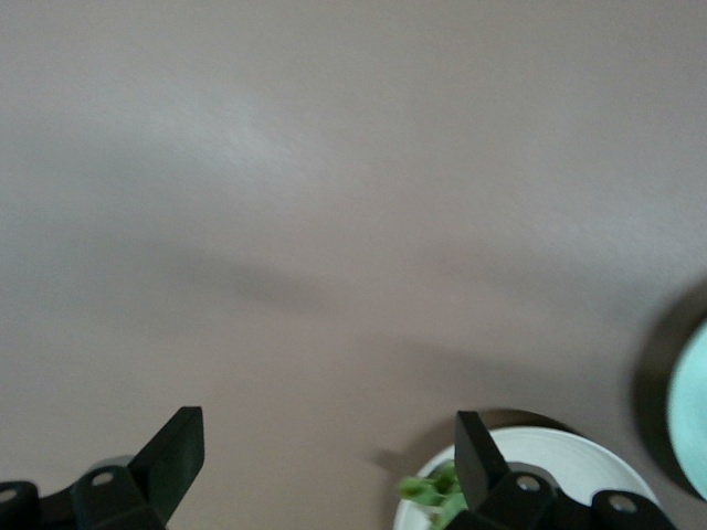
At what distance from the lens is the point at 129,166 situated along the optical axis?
0.341 m

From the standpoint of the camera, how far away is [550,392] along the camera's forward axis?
12.83 inches

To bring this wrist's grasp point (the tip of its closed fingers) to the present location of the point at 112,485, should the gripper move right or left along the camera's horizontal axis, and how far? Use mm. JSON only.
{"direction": "left", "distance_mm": 48}

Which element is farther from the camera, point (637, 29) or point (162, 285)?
point (162, 285)

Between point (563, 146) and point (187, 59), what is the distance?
0.285m

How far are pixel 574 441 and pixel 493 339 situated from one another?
9.1 cm

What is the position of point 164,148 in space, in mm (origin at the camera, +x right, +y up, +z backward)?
(-152, 96, -336)

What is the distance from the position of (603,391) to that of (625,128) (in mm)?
191

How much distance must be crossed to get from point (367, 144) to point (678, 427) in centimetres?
30.0

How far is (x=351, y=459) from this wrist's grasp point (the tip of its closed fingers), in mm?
214

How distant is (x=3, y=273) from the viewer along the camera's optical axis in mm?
370

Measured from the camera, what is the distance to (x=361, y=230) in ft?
1.070

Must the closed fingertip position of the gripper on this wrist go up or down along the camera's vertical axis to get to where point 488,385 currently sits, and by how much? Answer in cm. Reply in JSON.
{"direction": "down", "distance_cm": 2.8}

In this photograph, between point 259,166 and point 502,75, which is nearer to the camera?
point 502,75

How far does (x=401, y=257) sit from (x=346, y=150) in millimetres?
90

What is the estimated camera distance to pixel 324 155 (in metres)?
0.321

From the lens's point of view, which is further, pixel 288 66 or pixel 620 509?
pixel 288 66

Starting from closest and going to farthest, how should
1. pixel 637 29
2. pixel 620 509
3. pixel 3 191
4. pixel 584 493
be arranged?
pixel 620 509 < pixel 637 29 < pixel 584 493 < pixel 3 191

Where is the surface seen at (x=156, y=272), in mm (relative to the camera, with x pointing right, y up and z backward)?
(-165, -2, -352)

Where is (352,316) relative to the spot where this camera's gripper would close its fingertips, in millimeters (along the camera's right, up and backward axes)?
(7, 26, -173)

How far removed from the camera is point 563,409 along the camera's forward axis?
32.6cm

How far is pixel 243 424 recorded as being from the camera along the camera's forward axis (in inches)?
14.31

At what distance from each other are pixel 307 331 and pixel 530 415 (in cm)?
18.6

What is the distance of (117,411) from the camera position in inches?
14.84

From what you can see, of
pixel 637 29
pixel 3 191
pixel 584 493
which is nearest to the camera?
pixel 637 29

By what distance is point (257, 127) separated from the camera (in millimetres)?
324

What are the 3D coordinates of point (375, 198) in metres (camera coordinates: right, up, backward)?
(0.014, 0.054, -0.321)
